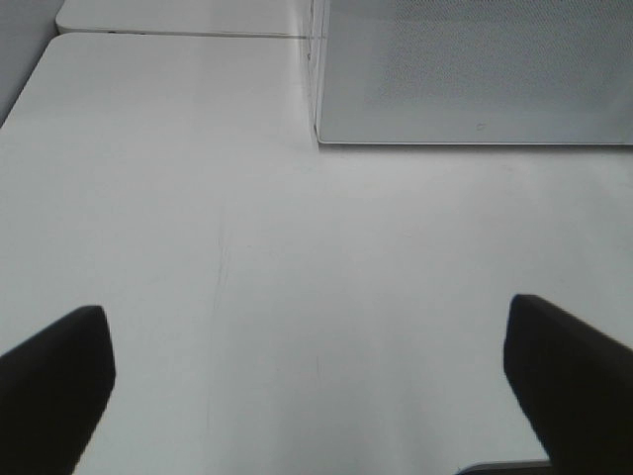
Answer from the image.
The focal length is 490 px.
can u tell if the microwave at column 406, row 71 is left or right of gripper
right
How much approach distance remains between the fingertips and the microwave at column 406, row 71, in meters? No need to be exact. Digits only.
0.41
